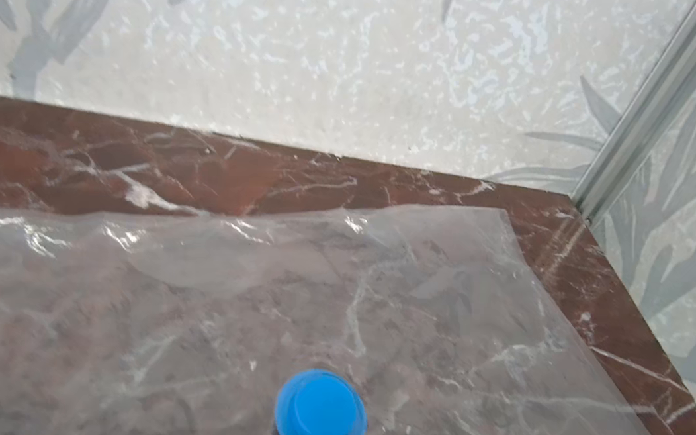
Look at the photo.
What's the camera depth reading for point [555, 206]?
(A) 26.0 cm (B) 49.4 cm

(B) 49.4 cm

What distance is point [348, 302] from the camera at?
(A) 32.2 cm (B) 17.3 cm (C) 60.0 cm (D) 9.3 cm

(A) 32.2 cm

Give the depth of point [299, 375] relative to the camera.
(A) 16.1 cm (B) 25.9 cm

(B) 25.9 cm

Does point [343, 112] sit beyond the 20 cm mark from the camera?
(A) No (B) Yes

(B) Yes

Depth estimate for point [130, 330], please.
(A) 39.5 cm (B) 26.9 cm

(B) 26.9 cm

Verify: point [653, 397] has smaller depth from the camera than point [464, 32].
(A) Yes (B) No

(A) Yes

